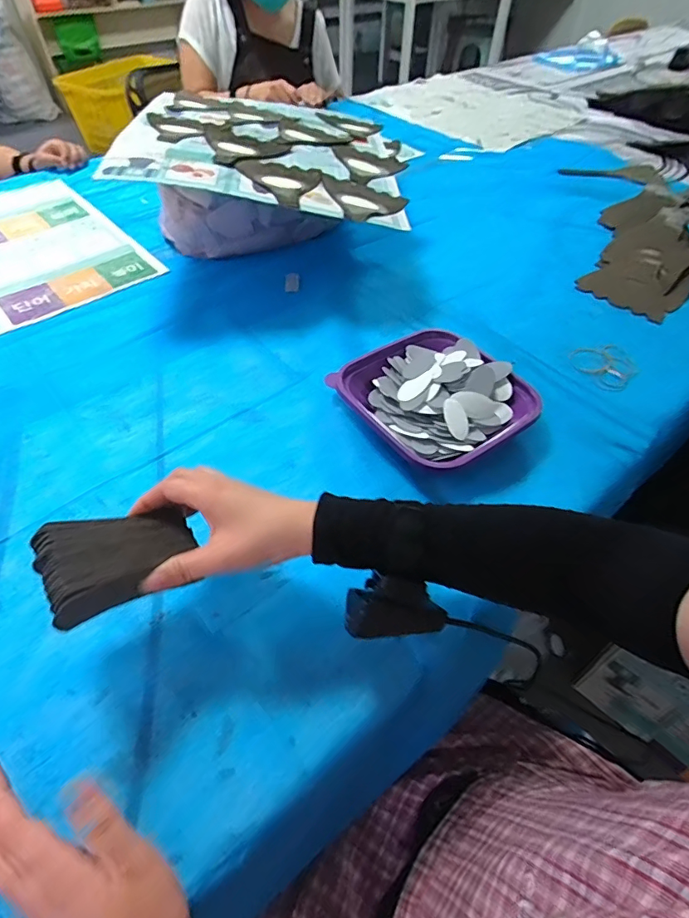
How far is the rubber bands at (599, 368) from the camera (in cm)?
64.3
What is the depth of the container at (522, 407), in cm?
53.8
